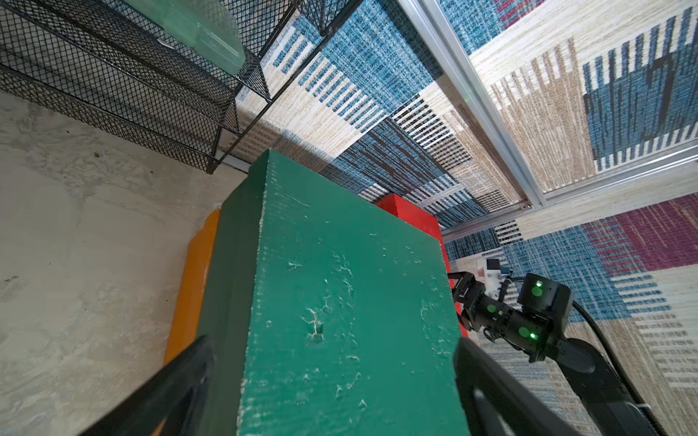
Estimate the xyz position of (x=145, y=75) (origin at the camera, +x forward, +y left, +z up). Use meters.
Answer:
(0.326, 0.255, 0.170)

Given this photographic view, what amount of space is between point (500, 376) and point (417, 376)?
8.74 inches

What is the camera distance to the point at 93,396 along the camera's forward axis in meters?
0.253

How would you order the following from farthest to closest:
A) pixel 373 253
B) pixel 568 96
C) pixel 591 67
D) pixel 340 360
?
pixel 568 96 → pixel 591 67 → pixel 373 253 → pixel 340 360

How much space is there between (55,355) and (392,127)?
535 millimetres

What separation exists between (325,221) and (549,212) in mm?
777

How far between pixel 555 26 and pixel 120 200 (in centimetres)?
61.7

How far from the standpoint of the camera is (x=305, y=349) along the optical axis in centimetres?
18.0

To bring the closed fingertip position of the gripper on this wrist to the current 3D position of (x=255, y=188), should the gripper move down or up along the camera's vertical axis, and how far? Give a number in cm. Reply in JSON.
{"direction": "up", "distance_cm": 7.0}

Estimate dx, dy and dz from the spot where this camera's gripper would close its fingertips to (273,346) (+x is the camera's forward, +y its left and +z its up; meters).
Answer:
(0.070, 0.044, -0.035)

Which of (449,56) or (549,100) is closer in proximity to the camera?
(449,56)

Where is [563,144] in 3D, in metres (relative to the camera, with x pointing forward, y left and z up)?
(0.515, -0.477, 0.133)

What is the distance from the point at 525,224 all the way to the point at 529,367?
0.367m

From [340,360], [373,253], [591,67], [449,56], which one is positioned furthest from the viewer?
[591,67]

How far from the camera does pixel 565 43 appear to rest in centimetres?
33.8

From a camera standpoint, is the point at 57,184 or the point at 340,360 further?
the point at 57,184

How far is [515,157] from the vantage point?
0.493 metres

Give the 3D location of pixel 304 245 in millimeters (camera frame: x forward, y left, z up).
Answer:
(213, 29, -28)

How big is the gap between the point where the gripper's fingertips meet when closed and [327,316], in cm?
11.4

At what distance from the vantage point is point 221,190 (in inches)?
17.15

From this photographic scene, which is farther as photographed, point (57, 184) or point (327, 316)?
point (57, 184)

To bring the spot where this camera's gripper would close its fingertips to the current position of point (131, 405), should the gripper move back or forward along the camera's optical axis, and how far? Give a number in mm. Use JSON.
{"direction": "back", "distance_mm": 34}

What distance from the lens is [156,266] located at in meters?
0.330

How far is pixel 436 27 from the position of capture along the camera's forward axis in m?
0.291

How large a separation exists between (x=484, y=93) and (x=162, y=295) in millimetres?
527

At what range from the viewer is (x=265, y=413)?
0.147 m

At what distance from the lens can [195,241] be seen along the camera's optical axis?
34.4 centimetres
